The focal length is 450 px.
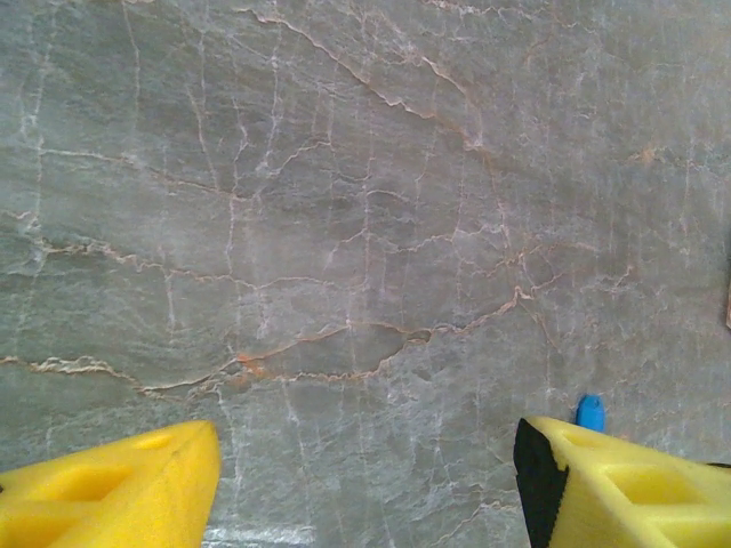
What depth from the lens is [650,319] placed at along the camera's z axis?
0.274m

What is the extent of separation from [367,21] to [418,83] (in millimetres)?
28

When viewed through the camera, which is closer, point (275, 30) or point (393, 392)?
point (275, 30)

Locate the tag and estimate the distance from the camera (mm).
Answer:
(589, 411), 229 mm

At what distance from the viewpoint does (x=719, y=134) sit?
34.2 cm

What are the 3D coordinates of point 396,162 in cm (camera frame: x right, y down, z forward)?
(1.3, -3.9, 15.7)

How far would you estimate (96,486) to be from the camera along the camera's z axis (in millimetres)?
73

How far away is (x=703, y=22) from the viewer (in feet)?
1.050

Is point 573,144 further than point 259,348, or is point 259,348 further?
point 573,144

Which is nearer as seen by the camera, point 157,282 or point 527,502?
point 527,502

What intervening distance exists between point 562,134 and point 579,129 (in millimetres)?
17

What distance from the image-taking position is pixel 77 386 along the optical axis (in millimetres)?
103

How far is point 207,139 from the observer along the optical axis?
119mm

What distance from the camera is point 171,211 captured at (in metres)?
0.114

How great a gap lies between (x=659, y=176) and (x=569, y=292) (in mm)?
126

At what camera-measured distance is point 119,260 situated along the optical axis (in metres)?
0.107

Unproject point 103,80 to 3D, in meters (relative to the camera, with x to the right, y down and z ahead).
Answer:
(-0.061, -0.046, 0.105)

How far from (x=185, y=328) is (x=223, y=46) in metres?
0.077
